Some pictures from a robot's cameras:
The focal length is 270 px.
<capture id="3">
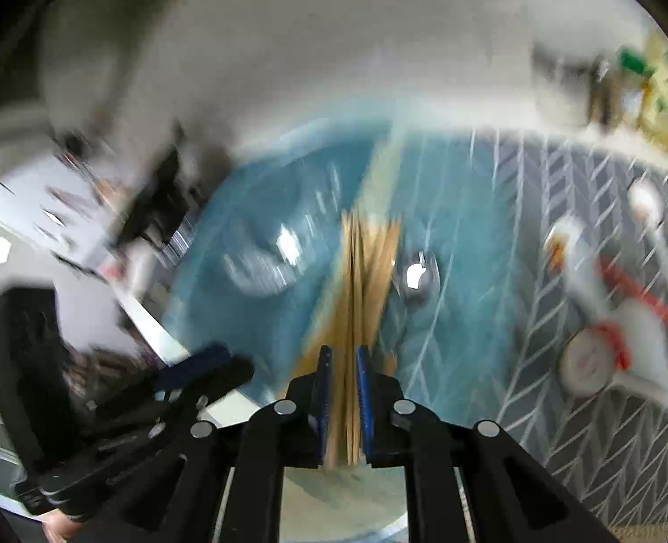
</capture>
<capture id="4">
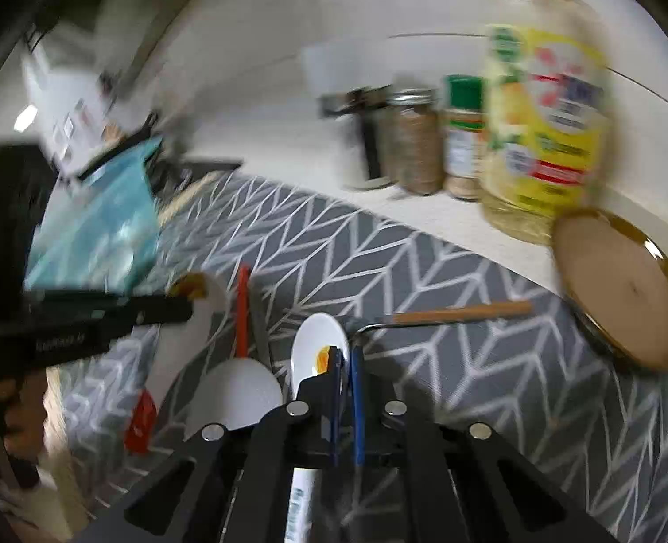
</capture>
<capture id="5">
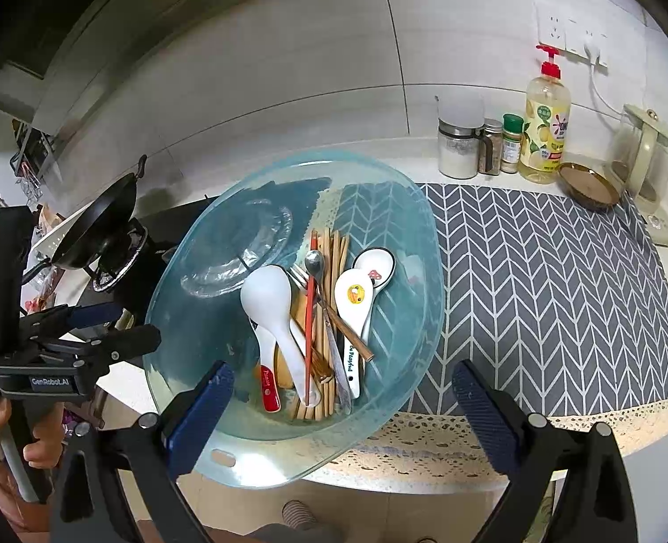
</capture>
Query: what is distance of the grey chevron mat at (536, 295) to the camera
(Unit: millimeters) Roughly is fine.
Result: 255 mm
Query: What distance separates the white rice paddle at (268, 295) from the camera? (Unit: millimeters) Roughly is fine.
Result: 291 mm
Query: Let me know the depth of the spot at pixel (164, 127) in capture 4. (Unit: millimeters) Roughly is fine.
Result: 782 mm
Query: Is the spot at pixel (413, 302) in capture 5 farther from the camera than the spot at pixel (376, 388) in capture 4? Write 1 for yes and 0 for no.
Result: 1
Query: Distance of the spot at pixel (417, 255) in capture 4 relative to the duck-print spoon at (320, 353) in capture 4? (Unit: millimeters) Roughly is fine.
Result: 96 mm
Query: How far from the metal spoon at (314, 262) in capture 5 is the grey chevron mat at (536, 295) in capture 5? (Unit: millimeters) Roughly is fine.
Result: 266 mm
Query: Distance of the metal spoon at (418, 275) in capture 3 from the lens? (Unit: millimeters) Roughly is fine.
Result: 244 mm
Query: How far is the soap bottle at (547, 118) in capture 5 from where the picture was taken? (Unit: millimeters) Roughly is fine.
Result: 285 mm
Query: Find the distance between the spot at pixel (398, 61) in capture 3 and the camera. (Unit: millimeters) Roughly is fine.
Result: 307 mm
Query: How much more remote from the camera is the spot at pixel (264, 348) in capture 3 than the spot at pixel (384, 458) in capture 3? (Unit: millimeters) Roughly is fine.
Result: 242 mm
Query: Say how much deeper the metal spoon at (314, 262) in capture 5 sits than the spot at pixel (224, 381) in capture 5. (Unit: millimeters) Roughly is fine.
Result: 205 mm
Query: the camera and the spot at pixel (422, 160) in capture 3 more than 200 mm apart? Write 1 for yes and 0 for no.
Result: 1
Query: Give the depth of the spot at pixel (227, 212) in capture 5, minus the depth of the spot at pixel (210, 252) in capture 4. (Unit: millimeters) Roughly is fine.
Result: 68 mm
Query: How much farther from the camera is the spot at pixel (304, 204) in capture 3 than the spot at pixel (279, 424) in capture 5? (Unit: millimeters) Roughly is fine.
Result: 129 mm
